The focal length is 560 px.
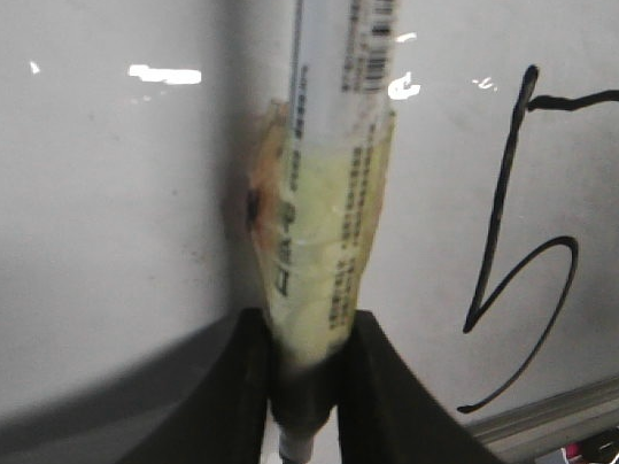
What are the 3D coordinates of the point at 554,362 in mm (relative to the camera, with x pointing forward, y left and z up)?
(192, -81, -43)

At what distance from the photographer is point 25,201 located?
9.2 cm

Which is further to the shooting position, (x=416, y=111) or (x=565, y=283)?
(x=565, y=283)

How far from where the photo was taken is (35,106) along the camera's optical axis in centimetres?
8.8

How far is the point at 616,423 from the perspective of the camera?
0.219 metres

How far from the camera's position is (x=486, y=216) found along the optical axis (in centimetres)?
14.8

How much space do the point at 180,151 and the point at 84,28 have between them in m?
0.025

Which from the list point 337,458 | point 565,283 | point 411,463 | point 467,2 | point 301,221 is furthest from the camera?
point 565,283

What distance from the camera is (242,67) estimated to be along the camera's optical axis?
10.0 cm

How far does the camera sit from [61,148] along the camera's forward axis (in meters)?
0.091

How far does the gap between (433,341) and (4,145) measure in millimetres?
115

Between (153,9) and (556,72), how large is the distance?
100 millimetres

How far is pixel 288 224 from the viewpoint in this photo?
3.67 inches

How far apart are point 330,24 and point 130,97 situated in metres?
0.037

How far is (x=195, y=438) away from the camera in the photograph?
7.3 centimetres

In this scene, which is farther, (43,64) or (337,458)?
(337,458)

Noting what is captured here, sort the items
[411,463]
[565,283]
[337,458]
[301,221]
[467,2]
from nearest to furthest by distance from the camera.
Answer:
[411,463] → [301,221] → [467,2] → [337,458] → [565,283]

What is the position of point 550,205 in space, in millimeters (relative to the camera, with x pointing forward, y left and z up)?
(159, -67, 8)

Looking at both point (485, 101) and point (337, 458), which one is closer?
point (485, 101)

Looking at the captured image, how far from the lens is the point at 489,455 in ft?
0.237

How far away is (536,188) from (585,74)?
1.25 inches

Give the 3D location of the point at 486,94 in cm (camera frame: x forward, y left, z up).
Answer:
(13.1, -4.1, 3.2)

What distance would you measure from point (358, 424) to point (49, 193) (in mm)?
61
